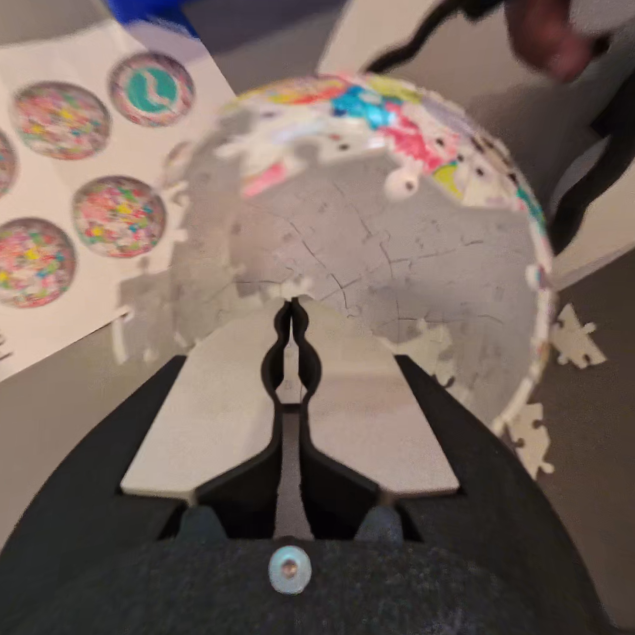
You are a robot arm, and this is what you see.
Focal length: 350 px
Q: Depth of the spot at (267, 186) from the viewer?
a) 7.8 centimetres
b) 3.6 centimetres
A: a)
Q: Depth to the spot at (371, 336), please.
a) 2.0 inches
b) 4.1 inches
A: b)
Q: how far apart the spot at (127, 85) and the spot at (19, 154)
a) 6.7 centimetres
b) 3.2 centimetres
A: a)
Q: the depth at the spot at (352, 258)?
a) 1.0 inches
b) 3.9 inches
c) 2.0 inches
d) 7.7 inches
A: b)
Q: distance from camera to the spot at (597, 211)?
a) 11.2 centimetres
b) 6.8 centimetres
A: a)
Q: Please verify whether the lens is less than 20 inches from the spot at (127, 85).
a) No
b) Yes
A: b)
